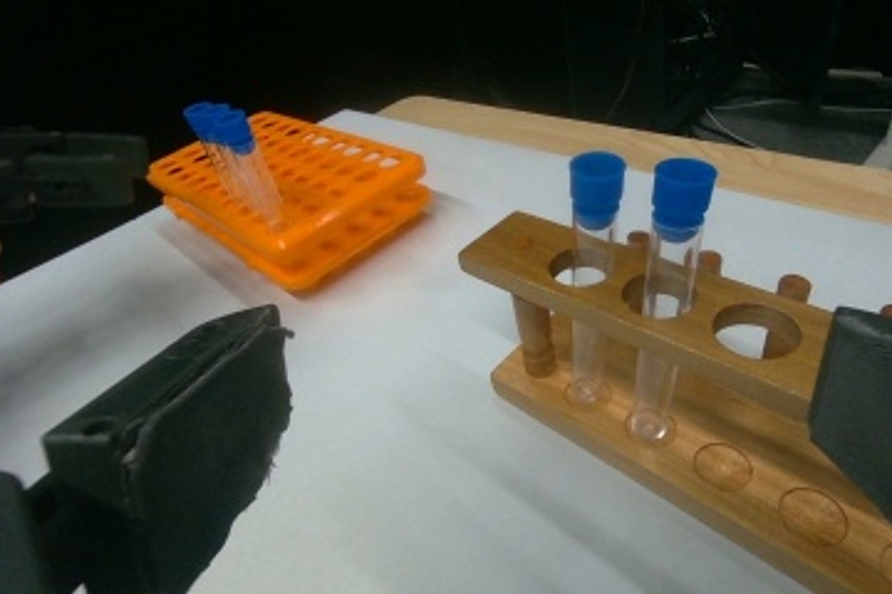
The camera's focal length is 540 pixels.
1. Assuming x increases rightward, does the wooden stand @ (739,469) have a smaller x-coordinate than the image's centre pixel?
No.
2. Suppose the robot wants the wooden stand @ (739,469) to leave its view as fast as possible. Should it rotate the camera left or right?
Left.
